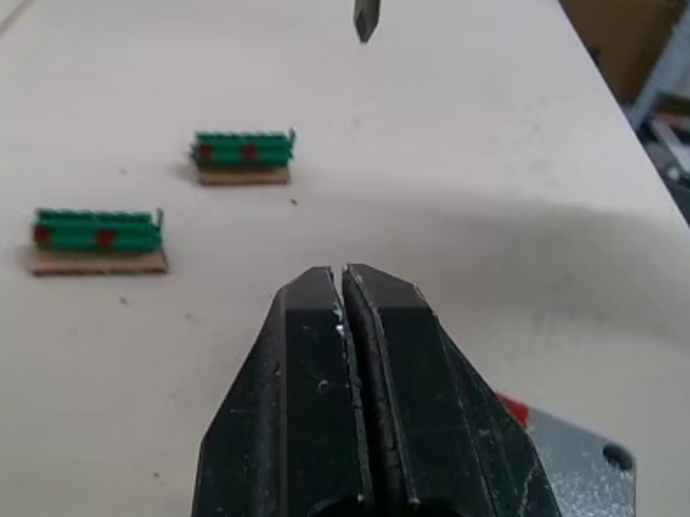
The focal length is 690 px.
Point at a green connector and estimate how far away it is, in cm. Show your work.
Position in the image: (56, 229)
Edge pixels: (33, 229), (161, 233)
Size in pixels = sqrt((161 - 33)^2 + (233 - 229)^2) = 128 px
Physical size ≈ 4.7 cm
Depth = focal length * physical size / size in pixels = 690 * 4.7 / 128 = 25.3 cm
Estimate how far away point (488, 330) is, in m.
0.274
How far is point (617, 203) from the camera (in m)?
0.370
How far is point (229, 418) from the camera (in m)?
0.069
